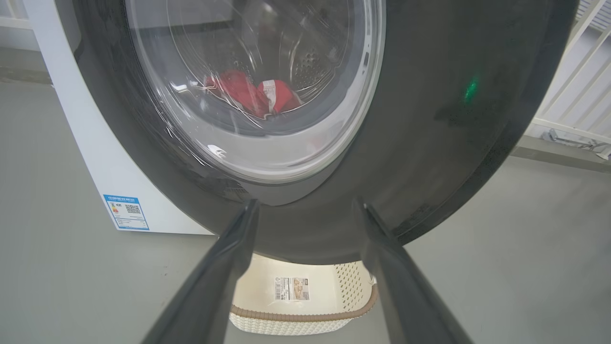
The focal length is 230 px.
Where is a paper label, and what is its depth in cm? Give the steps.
Position in the image: (291, 287)
Opposite edges: (274, 289), (308, 289)
Size in pixels = 308 - 274 = 34 px
True size ≈ 8.1 cm
Depth = focal length * true size / size in pixels = 230 * 8.1 / 34 = 54.8 cm
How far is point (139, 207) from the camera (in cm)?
51.0
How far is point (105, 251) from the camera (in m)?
0.532
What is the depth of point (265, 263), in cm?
59.2
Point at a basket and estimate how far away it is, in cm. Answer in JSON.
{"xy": [338, 285], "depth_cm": 57.5}
